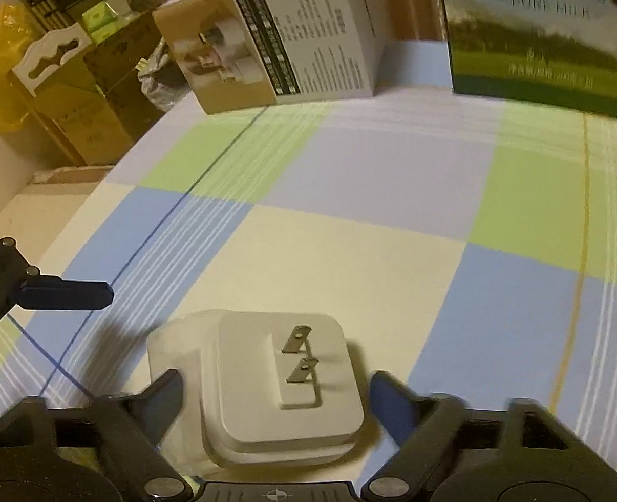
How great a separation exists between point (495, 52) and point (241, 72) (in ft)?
0.726

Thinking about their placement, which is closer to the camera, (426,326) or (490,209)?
(426,326)

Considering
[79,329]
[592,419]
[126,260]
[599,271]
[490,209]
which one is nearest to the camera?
[592,419]

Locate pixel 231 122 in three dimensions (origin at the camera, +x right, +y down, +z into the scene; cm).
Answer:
(-7.2, -12.5, 35.2)

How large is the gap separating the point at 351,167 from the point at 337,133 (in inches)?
1.86

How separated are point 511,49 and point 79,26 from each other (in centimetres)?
138.8

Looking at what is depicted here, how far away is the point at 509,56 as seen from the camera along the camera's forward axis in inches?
9.44

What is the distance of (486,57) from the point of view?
0.820ft

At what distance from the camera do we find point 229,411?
0.369 feet

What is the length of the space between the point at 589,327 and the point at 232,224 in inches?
8.90

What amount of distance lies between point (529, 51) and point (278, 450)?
30.5 cm

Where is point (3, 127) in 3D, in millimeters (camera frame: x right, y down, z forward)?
(-1066, -478, 1000)

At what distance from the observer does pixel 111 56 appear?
0.804 metres

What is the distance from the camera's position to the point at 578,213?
0.622 ft

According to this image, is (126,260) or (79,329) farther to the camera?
(126,260)

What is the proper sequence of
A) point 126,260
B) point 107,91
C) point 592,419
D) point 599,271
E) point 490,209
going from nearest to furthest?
point 592,419
point 599,271
point 490,209
point 126,260
point 107,91

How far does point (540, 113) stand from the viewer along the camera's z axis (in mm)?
253

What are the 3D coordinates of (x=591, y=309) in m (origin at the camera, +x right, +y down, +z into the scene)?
(0.144, 0.025, 0.153)

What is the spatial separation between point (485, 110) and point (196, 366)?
276 mm

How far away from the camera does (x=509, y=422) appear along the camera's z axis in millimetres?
74

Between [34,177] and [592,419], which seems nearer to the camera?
[592,419]

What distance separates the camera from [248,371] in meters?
0.127

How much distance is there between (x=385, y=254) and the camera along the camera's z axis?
20.9cm
